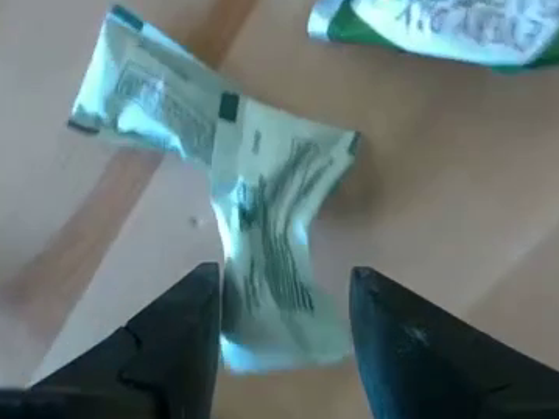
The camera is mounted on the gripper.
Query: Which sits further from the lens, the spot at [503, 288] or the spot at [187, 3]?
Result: The spot at [503, 288].
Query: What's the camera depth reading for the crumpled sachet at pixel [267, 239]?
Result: 10.8 centimeters.
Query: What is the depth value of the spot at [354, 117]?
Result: 11.7 centimeters.
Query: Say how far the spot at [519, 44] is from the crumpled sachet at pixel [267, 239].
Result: 6.2 centimeters.
